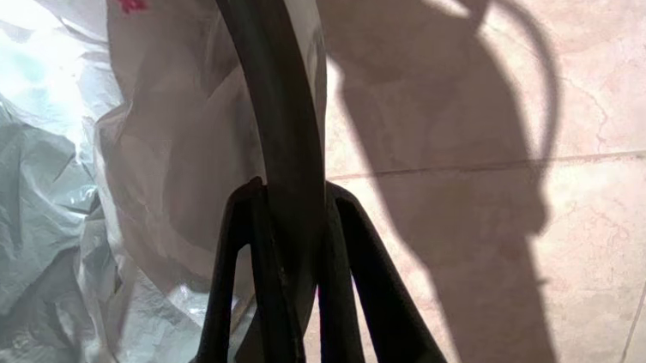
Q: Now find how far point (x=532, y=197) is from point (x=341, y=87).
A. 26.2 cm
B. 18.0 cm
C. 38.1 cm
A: B
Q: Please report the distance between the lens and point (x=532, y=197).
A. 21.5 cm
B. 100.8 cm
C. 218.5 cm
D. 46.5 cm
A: D
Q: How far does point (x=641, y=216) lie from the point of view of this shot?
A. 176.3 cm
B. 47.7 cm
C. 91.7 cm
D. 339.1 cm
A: B
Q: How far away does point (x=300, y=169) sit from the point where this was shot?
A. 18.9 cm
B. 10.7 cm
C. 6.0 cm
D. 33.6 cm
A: B
